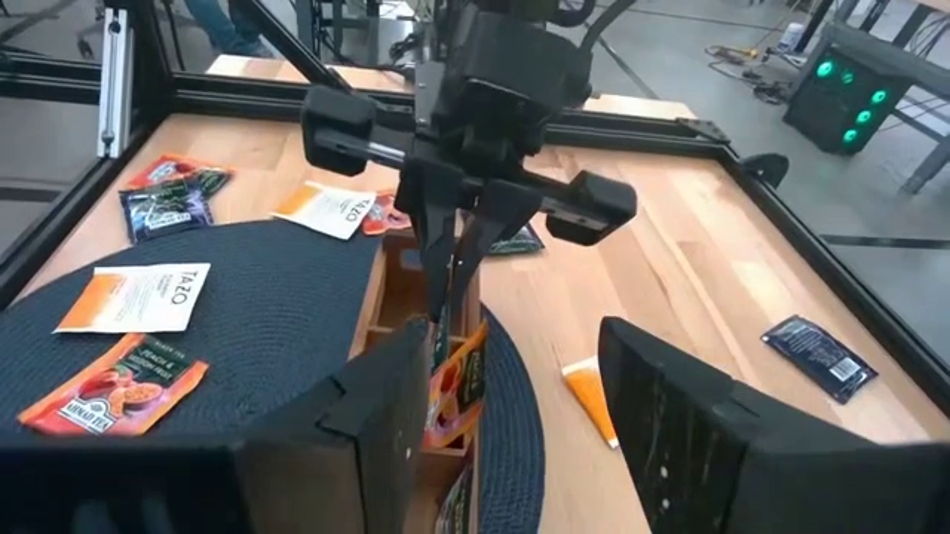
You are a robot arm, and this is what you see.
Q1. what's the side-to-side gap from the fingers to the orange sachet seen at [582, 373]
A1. Right by 7.0 centimeters

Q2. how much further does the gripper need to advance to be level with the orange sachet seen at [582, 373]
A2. 21.3 centimeters

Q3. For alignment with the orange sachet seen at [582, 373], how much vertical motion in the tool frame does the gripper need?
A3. Down by 14.8 centimeters

